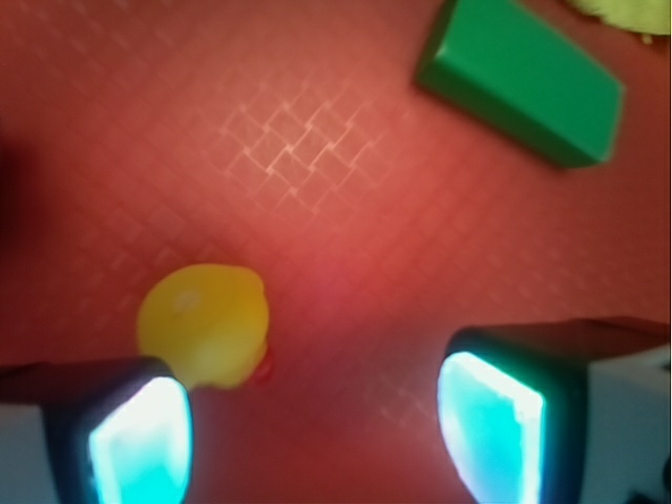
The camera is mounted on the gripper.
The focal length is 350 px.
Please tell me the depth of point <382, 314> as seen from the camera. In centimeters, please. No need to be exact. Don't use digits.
ten centimetres
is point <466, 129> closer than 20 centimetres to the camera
yes
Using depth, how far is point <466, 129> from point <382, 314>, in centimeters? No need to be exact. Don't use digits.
six centimetres
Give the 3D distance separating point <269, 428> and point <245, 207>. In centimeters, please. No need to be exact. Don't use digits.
seven centimetres
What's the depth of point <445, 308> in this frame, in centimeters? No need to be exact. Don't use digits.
eleven centimetres
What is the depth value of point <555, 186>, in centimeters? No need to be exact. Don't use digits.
eleven centimetres
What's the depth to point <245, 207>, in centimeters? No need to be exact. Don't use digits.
nine centimetres
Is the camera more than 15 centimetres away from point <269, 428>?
no
